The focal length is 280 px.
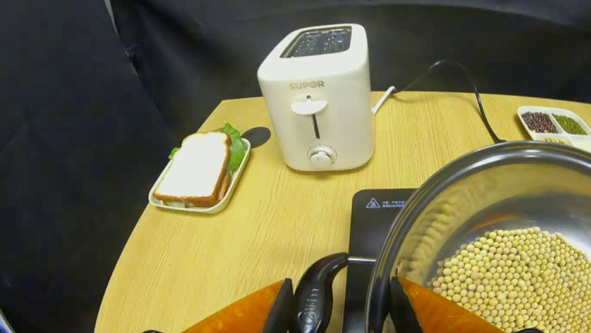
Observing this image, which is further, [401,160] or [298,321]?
[401,160]

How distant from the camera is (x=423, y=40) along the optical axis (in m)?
0.434

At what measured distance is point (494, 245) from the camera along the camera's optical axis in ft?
0.554

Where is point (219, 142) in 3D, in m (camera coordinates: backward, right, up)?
(-0.360, -0.104, 0.036)

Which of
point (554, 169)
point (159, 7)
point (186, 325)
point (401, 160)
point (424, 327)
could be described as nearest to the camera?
point (424, 327)

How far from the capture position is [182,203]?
0.319 m

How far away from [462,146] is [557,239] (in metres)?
0.215

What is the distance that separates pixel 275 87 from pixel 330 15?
11.94 inches

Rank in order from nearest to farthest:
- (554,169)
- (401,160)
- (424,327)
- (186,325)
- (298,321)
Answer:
1. (424,327)
2. (298,321)
3. (554,169)
4. (186,325)
5. (401,160)

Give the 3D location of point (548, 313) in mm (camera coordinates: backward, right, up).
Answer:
(-109, 182, -130)

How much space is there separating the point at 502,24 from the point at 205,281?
678mm

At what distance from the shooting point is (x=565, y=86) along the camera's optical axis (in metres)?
0.388

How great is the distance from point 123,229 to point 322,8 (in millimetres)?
704

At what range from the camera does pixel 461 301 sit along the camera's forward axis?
0.147 m

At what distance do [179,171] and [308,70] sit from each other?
214mm

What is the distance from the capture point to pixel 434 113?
401 millimetres

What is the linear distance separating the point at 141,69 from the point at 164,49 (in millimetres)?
93

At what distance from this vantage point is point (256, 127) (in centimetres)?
45.6

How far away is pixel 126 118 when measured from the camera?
0.561 meters

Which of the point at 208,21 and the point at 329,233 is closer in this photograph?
the point at 329,233

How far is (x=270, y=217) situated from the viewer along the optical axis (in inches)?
12.12

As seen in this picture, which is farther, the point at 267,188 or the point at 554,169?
the point at 267,188

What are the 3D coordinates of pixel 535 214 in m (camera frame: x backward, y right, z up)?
(-0.165, 0.202, -0.047)
